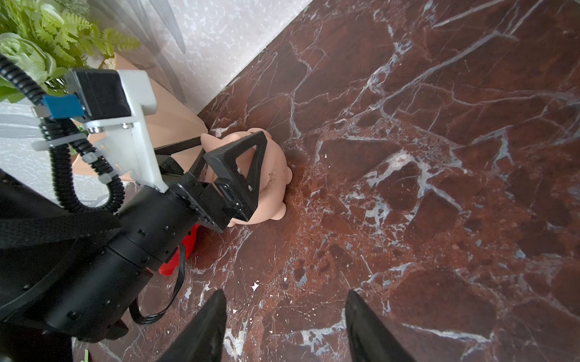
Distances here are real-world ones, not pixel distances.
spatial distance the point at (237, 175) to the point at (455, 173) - 20.5 centimeters
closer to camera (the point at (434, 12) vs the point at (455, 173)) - the point at (455, 173)
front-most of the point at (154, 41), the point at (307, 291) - the point at (307, 291)
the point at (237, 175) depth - 17.9 centimeters
